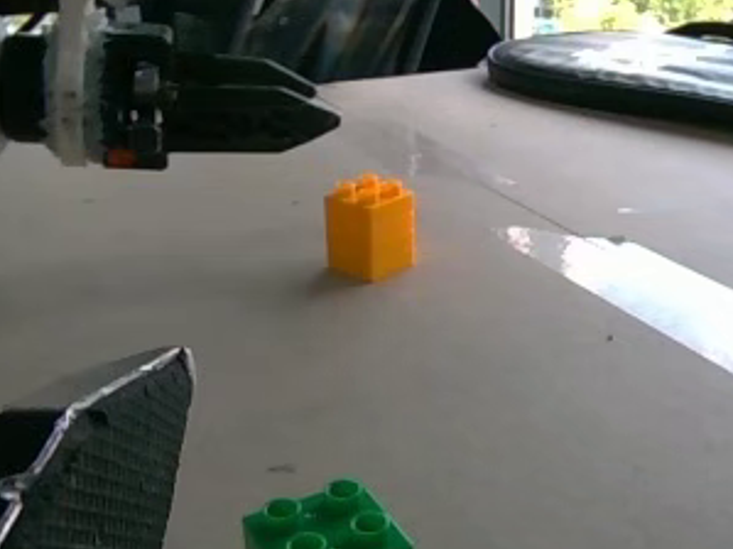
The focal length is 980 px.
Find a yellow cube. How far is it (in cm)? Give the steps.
Pixel: (371, 212)
Edge pixels: (368, 175), (368, 280)
Size in pixels = 280 - 175 = 105 px
True size ≈ 4.7 cm
Distance from the camera = focal length · true size / size in pixels = 980 · 4.7 / 105 = 43.9 cm
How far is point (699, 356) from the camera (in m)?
0.375
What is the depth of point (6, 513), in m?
0.066
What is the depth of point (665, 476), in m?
0.302
